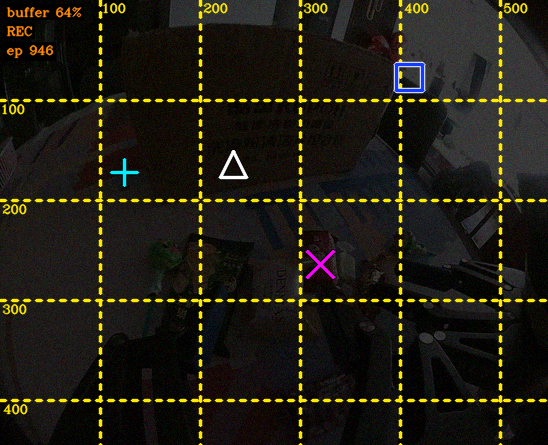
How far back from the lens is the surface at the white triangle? 169 millimetres
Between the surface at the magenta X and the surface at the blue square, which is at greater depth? the surface at the blue square
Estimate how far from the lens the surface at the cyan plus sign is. 196 millimetres
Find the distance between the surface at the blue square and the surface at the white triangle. 3663 millimetres
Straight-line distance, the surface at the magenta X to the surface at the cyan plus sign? 233 millimetres
